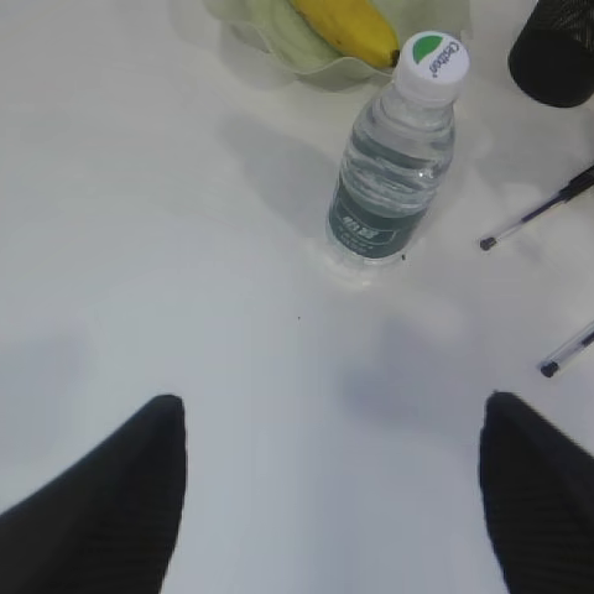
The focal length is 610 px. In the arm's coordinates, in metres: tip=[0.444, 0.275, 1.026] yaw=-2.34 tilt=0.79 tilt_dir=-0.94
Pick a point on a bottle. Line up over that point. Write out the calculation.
Bottle: pixel (399, 154)
Where the gripper would land: (255, 503)
Gap right in the image ≈ 0.059 m
Gap up in the image ≈ 0.165 m
Image right, in the arm's axes = (cos(yaw), sin(yaw)) = (cos(-2.34), sin(-2.34)) = (-0.696, -0.718)
Image up, in the arm's axes = (-sin(yaw), cos(yaw)) = (0.718, -0.696)
Move = gap right × image right + gap up × image up = 0.059 × (-0.696, -0.718) + 0.165 × (0.718, -0.696) = (0.077, -0.157) m
New position = tip + move = (0.444, 0.275) + (0.077, -0.157) = (0.521, 0.118) m
Distance to move = √(0.077² + (-0.157)²) = 0.175 m
Lined up before moving (within 0.02 m)? 0.175 ≥ 0.02, so no
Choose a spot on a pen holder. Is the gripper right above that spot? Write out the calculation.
Pen holder: pixel (572, 42)
Where the gripper would land: (255, 503)
Gap right in the image ≈ 0.216 m
Gap up in the image ≈ 0.323 m
Image right, in the arm's axes = (cos(yaw), sin(yaw)) = (cos(-2.34), sin(-2.34)) = (-0.696, -0.718)
Image up, in the arm's axes = (-sin(yaw), cos(yaw)) = (0.718, -0.696)
Move = gap right × image right + gap up × image up = 0.216 × (-0.696, -0.718) + 0.323 × (0.718, -0.696) = (0.082, -0.380) m
New position = tip + move = (0.444, 0.275) + (0.082, -0.380) = (0.526, -0.105) m
Distance to move = √(0.082² + (-0.380)²) = 0.389 m
Lined up (within 0.02 m)? 0.389 ≥ 0.02, so no
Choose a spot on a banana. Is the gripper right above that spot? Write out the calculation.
Banana: pixel (352, 25)
Where the gripper would land: (255, 503)
Gap right in the image ≈ 0.052 m
Gap up in the image ≈ 0.329 m
Image right, in the arm's axes = (cos(yaw), sin(yaw)) = (cos(-2.34), sin(-2.34)) = (-0.696, -0.718)
Image up, in the arm's axes = (-sin(yaw), cos(yaw)) = (0.718, -0.696)
Move = gap right × image right + gap up × image up = 0.052 × (-0.696, -0.718) + 0.329 × (0.718, -0.696) = (0.200, -0.266) m
New position = tip + move = (0.444, 0.275) + (0.200, -0.266) = (0.644, 0.009) m
Distance to move = √(0.200² + (-0.266)²) = 0.333 m
Lined up (within 0.02 m)? 0.333 ≥ 0.02, so no
